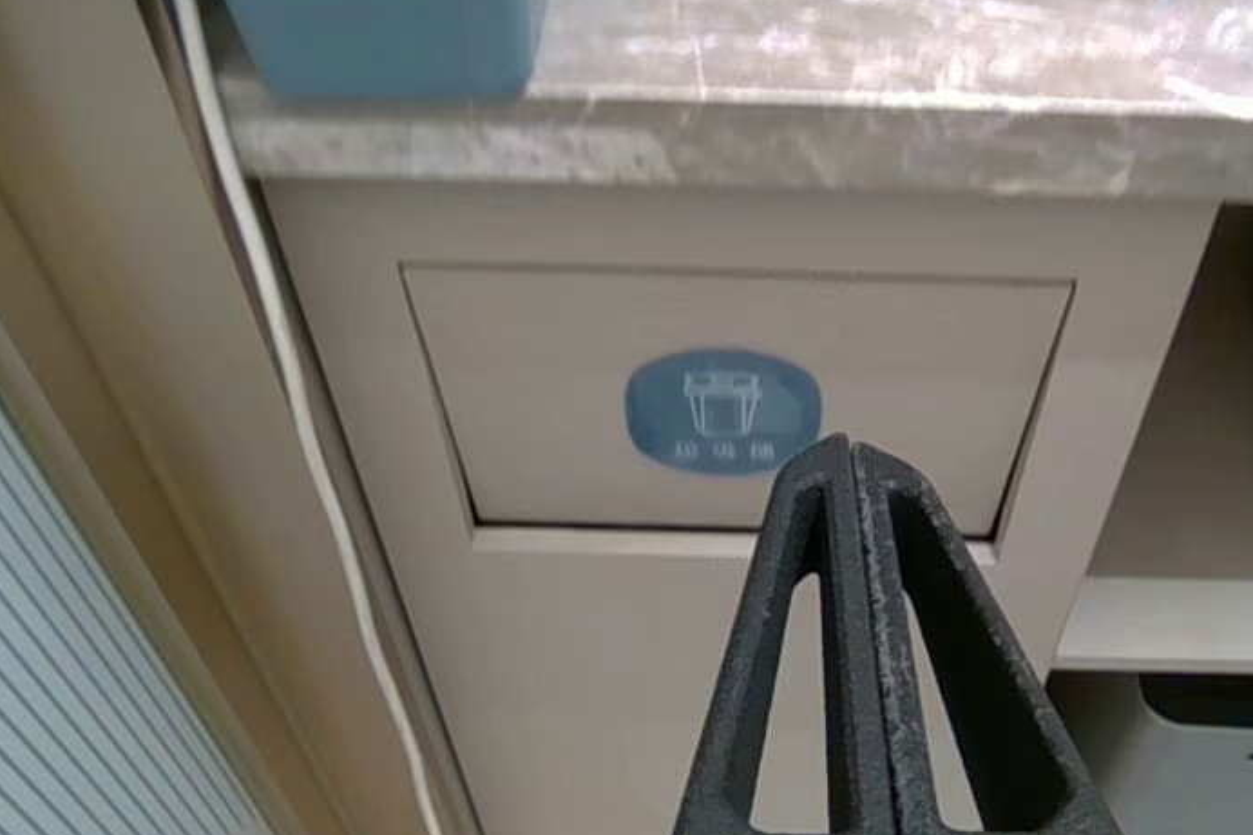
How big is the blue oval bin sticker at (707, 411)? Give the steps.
True size ≈ 9.9 cm
Opposite edges: (625, 411), (821, 411)
Apparent size = 821 - 625 = 196 px
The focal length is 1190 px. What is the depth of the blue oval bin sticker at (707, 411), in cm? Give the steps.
Distance = focal length × true size / apparent size = 1190 × 9.9 / 196 = 60.1 cm
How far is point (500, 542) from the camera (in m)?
0.679
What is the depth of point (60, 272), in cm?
45.0
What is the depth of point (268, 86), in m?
0.410
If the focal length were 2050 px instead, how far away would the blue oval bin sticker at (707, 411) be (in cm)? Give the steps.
Distance = focal length × true size / apparent size = 2050 × 9.9 / 196 = 103.5 cm
